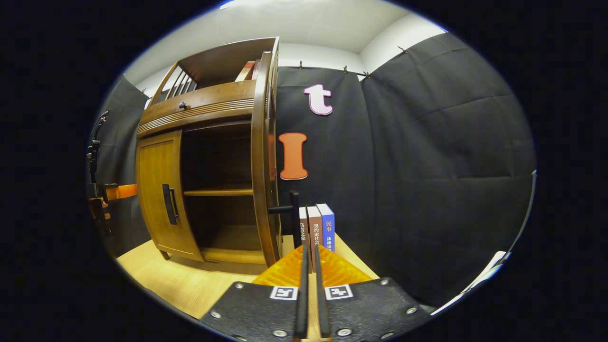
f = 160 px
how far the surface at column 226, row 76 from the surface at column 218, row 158 Around 66.3 cm.
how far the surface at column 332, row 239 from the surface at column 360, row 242 Around 68.4 cm.
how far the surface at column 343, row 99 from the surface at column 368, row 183 Around 73.6 cm.
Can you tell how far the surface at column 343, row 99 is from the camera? Around 102.3 cm.
